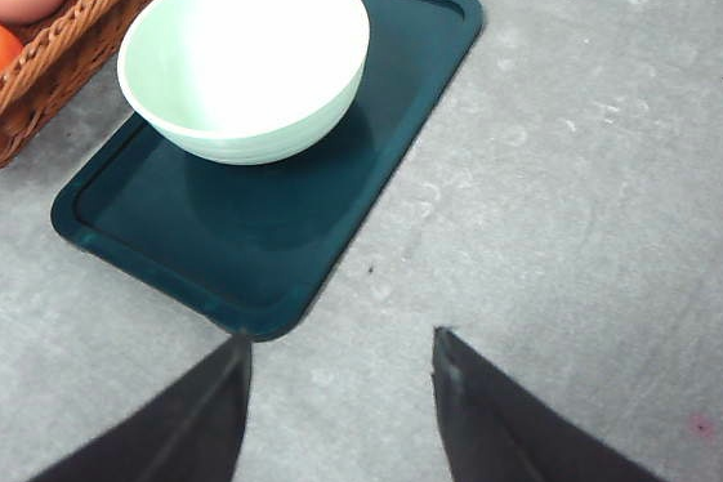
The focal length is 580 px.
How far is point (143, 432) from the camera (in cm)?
8.3
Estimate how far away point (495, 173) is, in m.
0.323
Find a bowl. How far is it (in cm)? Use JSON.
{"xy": [241, 62], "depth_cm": 35.3}
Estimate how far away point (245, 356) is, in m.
0.113
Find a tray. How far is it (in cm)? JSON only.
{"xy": [241, 242], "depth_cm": 31.2}
